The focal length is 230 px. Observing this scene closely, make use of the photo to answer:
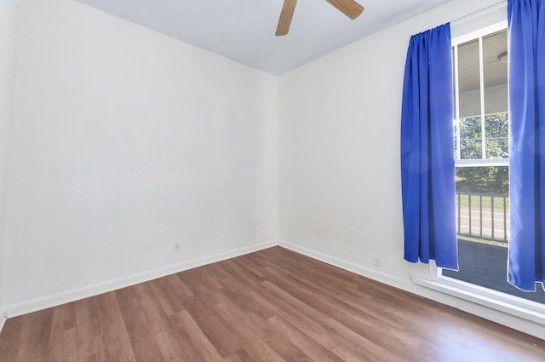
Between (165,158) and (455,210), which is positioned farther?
(165,158)

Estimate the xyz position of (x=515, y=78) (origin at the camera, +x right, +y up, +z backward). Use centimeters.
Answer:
(184, 77, -174)

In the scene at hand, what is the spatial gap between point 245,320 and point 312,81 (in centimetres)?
312

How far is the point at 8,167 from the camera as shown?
192cm

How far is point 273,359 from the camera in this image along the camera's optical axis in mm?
1502

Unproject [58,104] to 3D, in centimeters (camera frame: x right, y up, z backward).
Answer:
(-200, 71, -214)

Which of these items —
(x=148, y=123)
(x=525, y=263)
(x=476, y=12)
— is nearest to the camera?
(x=525, y=263)

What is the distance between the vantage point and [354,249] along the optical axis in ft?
9.43

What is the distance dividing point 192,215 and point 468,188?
3.47m

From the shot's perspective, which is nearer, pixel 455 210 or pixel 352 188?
pixel 455 210

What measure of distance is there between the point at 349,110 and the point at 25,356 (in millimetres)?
3615

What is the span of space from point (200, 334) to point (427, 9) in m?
3.55

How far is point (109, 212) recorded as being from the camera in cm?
241

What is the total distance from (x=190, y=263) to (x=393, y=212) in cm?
253

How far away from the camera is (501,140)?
202 centimetres

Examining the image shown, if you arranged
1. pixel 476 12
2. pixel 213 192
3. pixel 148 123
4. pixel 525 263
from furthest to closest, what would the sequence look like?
pixel 213 192, pixel 148 123, pixel 476 12, pixel 525 263

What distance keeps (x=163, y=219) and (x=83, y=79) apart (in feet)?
5.36

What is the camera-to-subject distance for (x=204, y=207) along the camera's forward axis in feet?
10.2

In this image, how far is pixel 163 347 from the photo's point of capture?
162cm

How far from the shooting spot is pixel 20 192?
6.51 ft

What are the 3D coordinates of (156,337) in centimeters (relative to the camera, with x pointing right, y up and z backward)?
(-86, -117, -171)

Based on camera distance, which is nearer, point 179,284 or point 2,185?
point 2,185

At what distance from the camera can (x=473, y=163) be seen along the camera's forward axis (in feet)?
6.86
